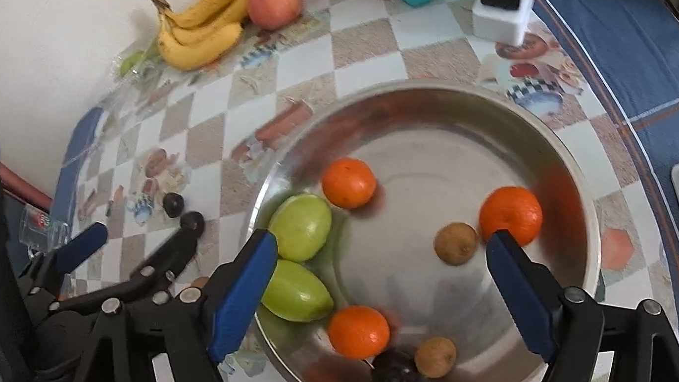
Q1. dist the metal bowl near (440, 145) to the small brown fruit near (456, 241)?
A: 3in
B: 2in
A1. A: 3in

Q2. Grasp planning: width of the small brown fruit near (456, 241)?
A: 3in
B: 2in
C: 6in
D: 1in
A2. D: 1in

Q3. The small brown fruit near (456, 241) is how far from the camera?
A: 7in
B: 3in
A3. A: 7in

